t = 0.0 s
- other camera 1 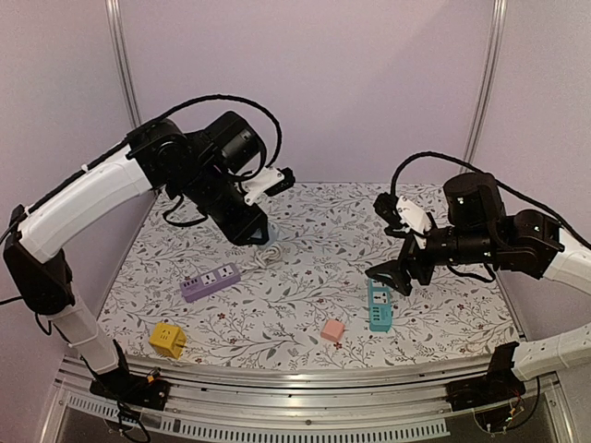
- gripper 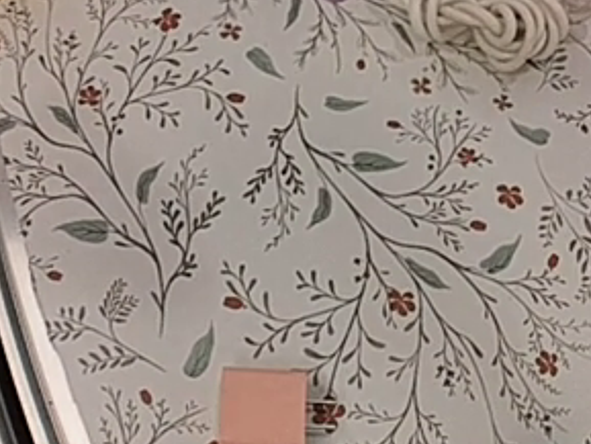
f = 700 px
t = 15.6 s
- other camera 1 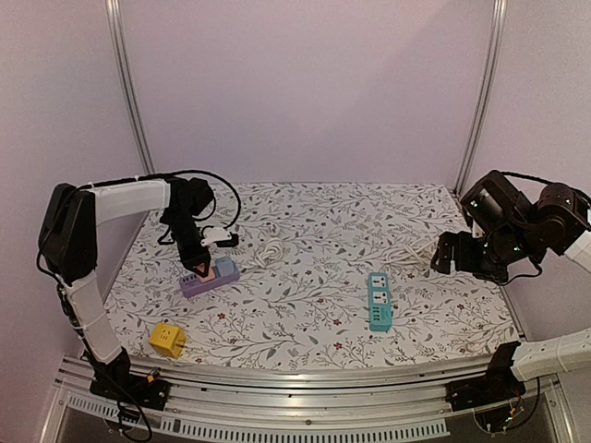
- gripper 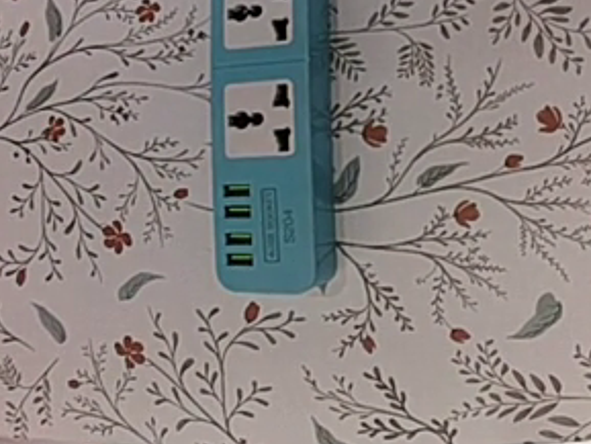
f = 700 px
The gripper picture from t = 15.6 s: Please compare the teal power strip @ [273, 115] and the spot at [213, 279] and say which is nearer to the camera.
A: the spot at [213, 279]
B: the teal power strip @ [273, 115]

B

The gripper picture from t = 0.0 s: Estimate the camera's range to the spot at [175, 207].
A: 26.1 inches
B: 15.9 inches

B

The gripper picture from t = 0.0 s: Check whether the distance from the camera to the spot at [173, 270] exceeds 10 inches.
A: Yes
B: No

A

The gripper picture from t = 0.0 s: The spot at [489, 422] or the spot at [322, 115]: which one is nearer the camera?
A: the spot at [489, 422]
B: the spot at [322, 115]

A

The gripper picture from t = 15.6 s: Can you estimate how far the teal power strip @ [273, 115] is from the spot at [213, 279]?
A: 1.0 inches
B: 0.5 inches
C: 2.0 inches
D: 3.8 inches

D

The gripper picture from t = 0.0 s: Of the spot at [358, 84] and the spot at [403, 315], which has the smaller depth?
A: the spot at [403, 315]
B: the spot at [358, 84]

A

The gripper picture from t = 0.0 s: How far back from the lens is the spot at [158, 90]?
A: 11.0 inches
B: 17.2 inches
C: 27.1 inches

B

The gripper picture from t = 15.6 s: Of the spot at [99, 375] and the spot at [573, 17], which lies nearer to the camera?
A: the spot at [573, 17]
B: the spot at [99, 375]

A

